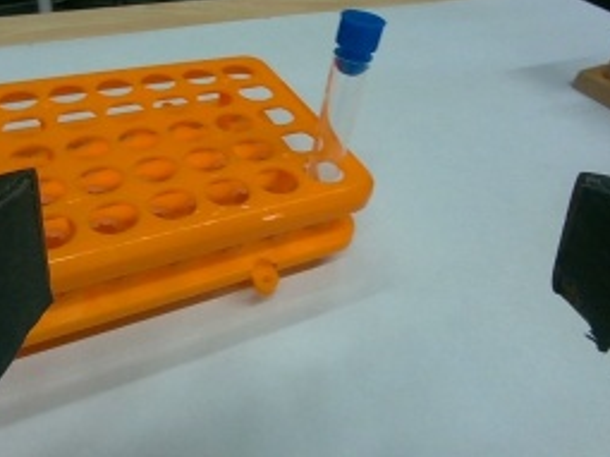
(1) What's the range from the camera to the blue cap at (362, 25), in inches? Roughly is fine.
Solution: 7 inches.
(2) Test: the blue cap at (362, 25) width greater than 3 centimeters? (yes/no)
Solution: No.
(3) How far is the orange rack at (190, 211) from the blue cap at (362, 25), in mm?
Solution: 93 millimeters.
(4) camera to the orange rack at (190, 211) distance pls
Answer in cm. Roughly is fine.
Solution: 20 centimeters.
